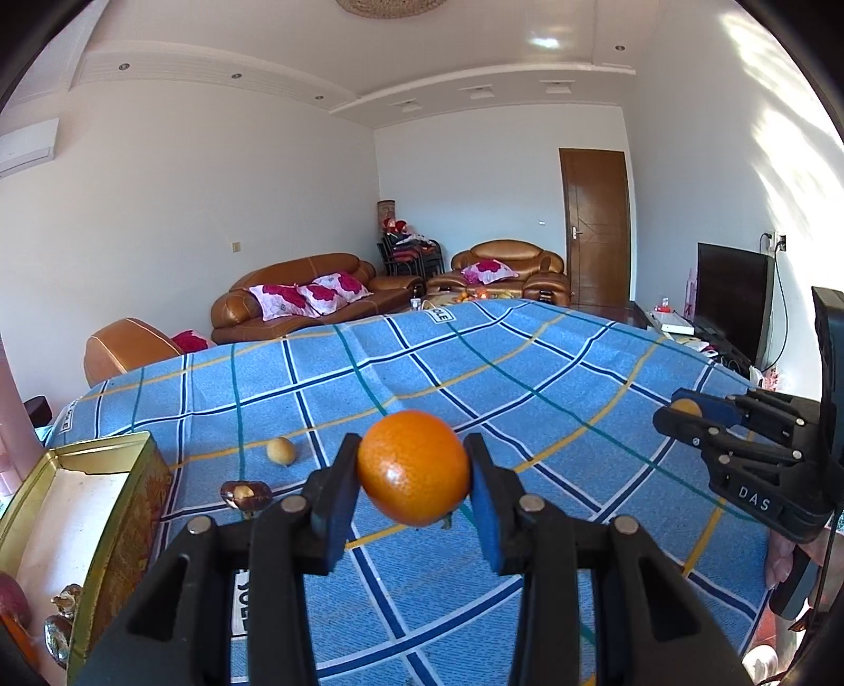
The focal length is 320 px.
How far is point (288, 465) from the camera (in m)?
0.268
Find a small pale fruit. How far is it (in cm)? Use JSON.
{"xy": [279, 448], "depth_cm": 26.5}
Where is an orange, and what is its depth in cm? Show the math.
Pixel: (411, 458)
Edge pixels: (371, 499), (456, 435)
Apparent size = √((456 - 371)² + (499 - 435)²) = 106 px
Actual size ≈ 3.4 cm
Distance = focal length · actual size / apparent size = 320 · 3.4 / 106 = 10.3 cm
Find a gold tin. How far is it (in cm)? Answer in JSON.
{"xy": [151, 479], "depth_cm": 19.8}
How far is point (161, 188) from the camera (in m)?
1.699
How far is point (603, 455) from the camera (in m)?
0.237
